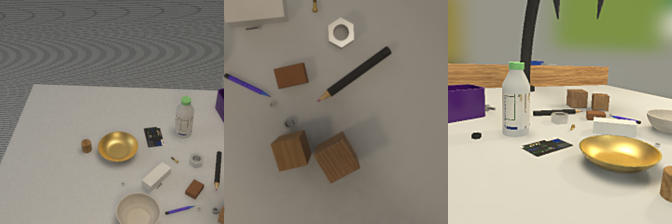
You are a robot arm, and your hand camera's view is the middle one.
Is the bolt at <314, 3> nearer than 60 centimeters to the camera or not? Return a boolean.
true

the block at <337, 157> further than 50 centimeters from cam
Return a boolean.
false

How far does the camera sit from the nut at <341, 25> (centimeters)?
Approximately 31.1 centimeters.

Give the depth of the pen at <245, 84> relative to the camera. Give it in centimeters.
Depth: 33.2 centimeters.

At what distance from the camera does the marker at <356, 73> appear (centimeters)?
It's about 32.1 centimeters away.

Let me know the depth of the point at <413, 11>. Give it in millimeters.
Estimated at 319 millimeters.

